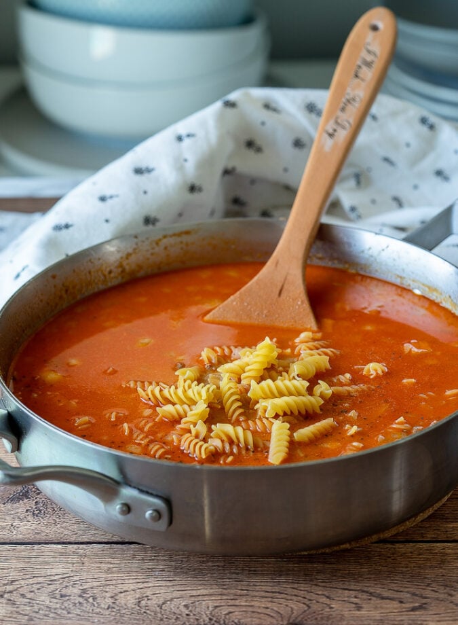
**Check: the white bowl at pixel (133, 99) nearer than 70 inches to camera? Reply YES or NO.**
YES

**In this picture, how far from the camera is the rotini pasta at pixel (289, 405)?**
26.3 inches from the camera.

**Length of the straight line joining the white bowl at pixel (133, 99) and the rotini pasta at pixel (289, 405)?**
Approximately 16.6 inches.

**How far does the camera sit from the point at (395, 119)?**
38.0 inches or so.

